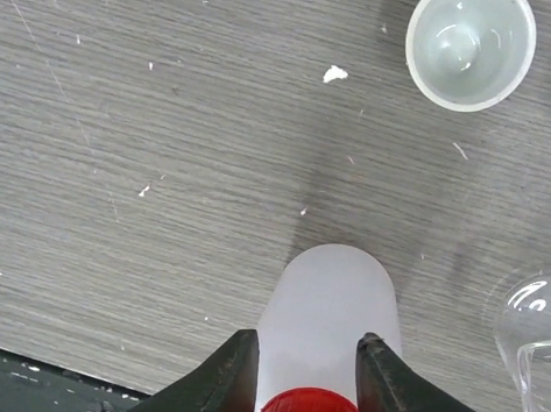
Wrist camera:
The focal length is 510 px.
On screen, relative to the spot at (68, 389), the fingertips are higher.
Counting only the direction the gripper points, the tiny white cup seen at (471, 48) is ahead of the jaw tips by 4.8 in.
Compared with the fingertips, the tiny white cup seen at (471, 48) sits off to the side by 2.7 in right.
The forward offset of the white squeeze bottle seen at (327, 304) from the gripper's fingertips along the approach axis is 1.2 in.
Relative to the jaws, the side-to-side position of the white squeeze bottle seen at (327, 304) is 0.3 in right.
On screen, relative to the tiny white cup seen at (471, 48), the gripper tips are lower.
